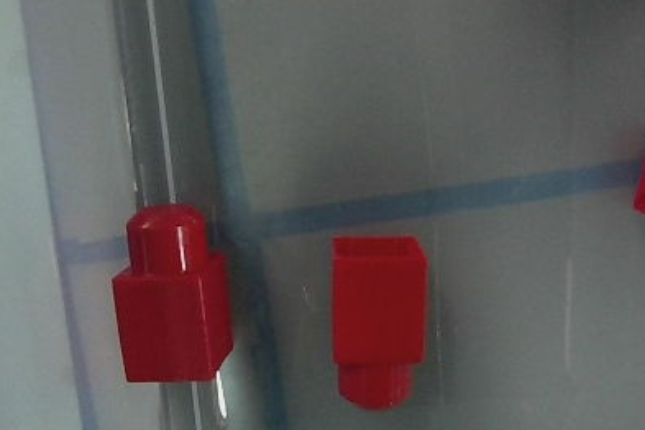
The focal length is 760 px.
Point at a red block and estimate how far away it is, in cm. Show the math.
Location: (173, 294)
Endpoints: (163, 205), (178, 380)
Span in the image = √((178 - 163)² + (380 - 205)²) = 176 px
Physical span ≈ 5.9 cm
Distance = focal length · physical span / span in the image = 760 · 5.9 / 176 = 25.5 cm
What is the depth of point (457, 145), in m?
0.276
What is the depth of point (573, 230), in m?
0.284
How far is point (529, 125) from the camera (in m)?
0.275
